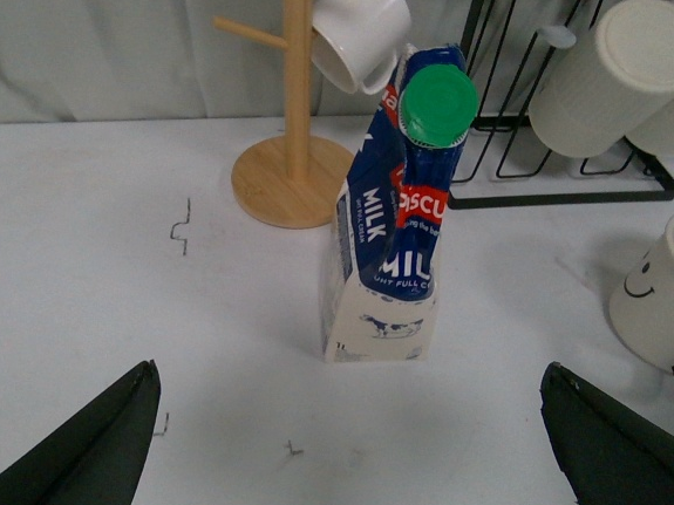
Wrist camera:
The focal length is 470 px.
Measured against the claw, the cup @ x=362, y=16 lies right.
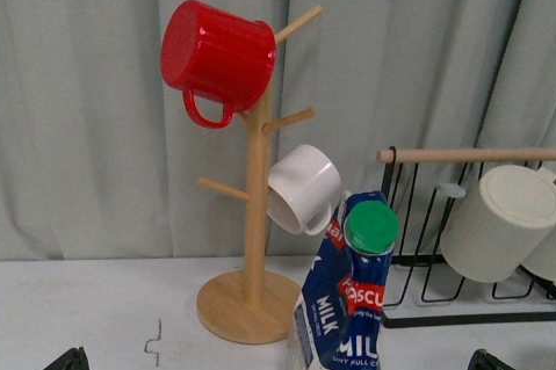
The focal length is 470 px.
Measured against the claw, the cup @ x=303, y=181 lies right.
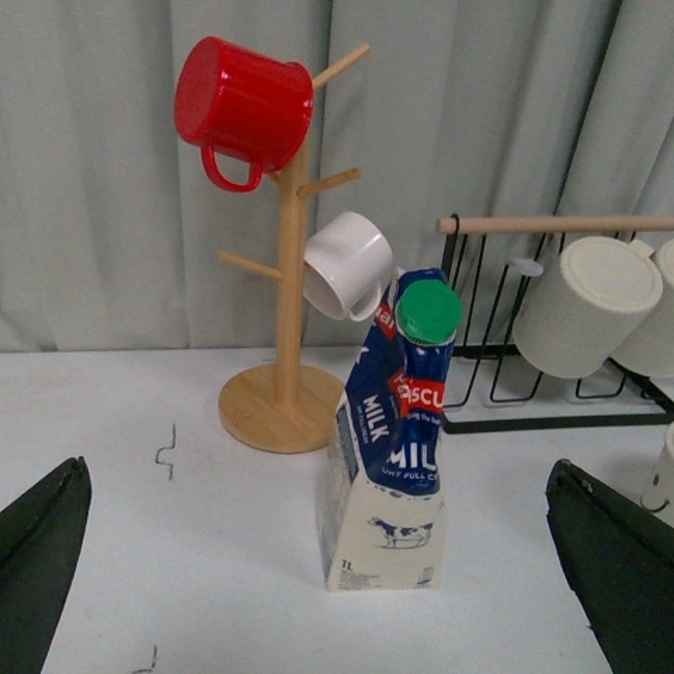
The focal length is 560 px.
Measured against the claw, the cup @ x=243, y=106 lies left.
